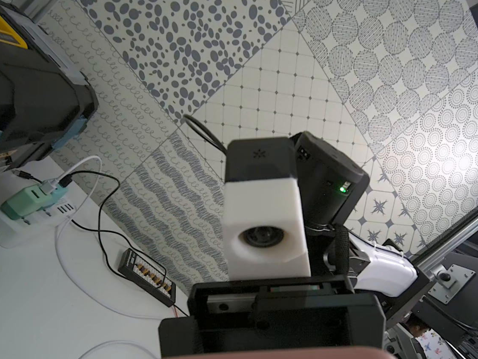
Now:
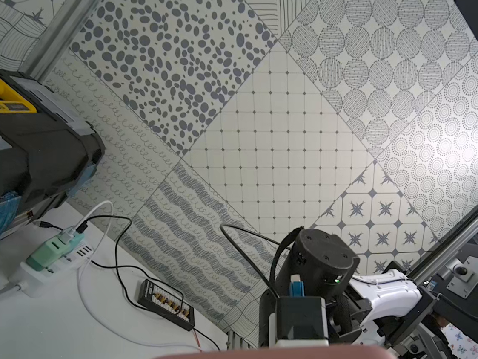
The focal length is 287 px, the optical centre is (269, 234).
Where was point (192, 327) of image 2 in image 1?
[172, 304]
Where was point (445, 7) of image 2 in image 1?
[460, 11]
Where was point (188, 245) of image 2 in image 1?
[176, 220]
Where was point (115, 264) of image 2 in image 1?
[97, 228]
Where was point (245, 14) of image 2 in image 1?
out of view
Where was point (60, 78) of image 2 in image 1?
[56, 23]
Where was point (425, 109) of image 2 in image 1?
[429, 111]
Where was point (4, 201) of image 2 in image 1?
out of view
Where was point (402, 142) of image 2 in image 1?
[403, 141]
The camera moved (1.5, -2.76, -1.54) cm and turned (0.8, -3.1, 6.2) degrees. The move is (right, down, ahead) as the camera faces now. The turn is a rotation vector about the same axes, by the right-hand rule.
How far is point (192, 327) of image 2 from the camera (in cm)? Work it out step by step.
Same point in image 1: (172, 304)
Lens distortion: small, but non-square pixels can throw off triangulation
Depth by eye ≈ 64.6 cm
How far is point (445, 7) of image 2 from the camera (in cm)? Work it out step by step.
Same point in image 1: (460, 11)
Lens distortion: small, but non-square pixels can throw off triangulation
Depth by eye ≈ 63.1 cm
